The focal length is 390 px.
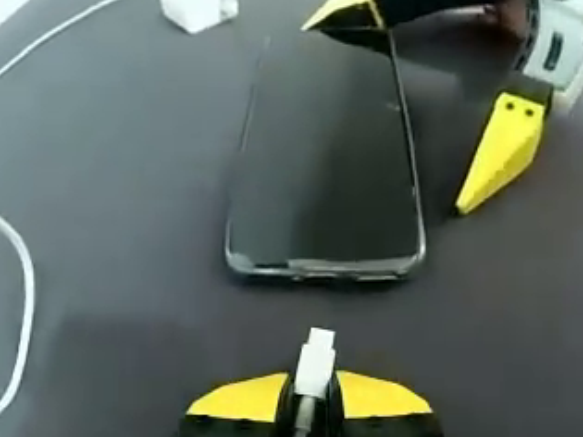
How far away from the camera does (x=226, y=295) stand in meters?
0.143

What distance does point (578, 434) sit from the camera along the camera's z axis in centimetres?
9.5

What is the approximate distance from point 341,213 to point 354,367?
0.058 meters

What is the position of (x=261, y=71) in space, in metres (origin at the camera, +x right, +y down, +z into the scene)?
(-0.017, -0.081, 0.207)

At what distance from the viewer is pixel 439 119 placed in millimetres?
184

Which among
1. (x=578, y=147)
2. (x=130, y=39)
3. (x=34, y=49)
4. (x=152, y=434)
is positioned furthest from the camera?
(x=34, y=49)

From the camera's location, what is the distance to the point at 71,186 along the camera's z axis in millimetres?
182

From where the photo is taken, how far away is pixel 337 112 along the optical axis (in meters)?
0.182

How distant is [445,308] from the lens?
13.1 centimetres

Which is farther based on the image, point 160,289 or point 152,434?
point 160,289

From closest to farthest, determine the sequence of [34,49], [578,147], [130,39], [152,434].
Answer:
[152,434]
[578,147]
[130,39]
[34,49]

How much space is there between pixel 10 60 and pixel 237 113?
28.1 cm

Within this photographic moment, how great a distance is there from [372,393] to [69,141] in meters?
0.208

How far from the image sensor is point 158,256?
0.507ft

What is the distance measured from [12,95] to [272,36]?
8.58 inches

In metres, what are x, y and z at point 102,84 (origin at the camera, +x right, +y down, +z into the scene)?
(-0.129, -0.089, 0.233)

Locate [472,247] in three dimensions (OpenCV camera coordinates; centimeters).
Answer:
(7.2, 1.2, 14.3)

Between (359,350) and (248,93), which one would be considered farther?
(248,93)

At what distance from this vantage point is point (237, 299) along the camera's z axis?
0.142 metres

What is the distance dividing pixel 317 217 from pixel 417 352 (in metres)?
0.063

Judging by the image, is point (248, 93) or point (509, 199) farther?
point (248, 93)

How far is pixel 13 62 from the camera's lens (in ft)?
0.921

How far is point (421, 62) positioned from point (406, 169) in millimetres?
96
